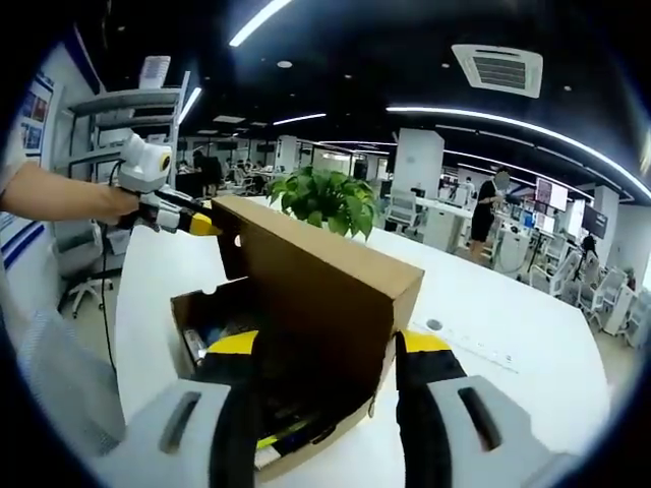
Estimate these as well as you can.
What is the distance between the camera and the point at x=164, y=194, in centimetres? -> 25.8
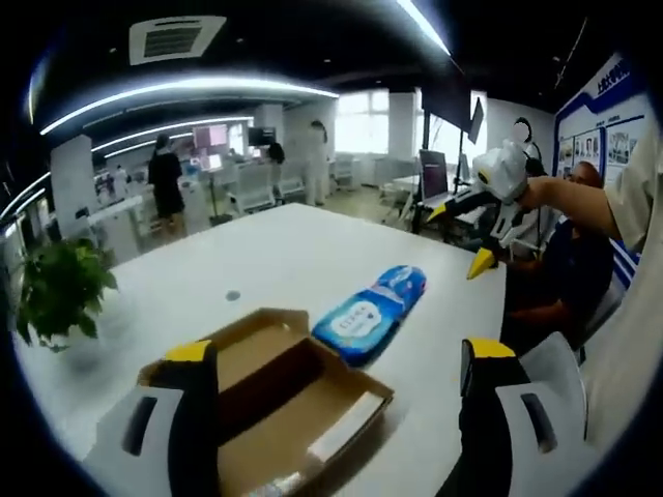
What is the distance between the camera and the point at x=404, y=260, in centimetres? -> 69.0
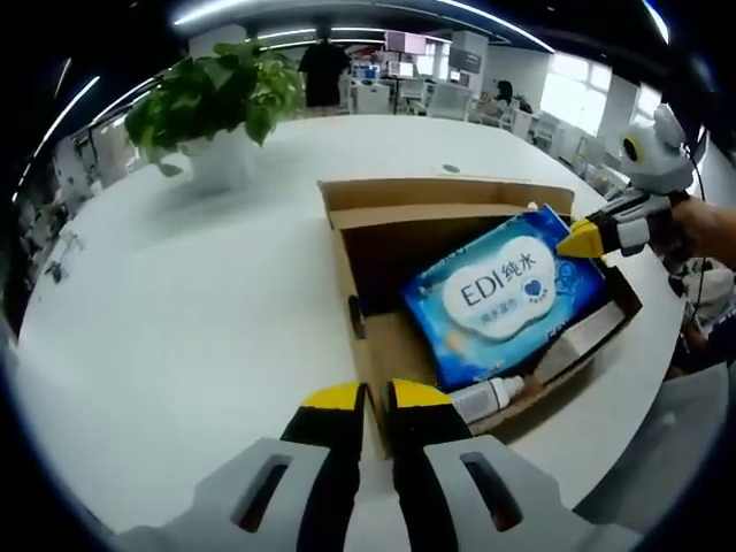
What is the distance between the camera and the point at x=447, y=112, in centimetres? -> 212.7
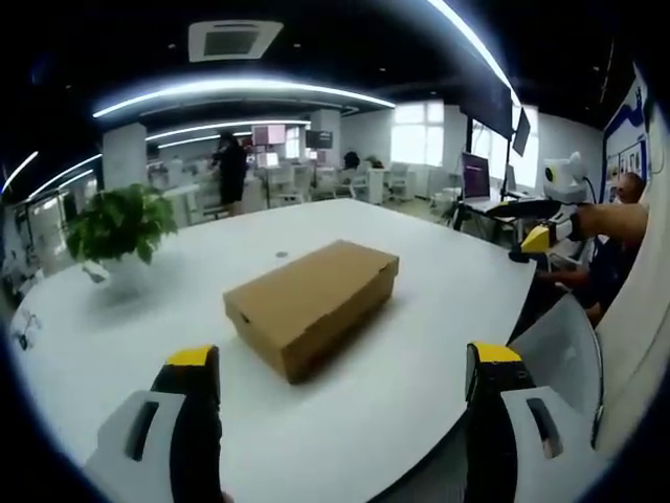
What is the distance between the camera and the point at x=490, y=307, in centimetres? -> 40.8
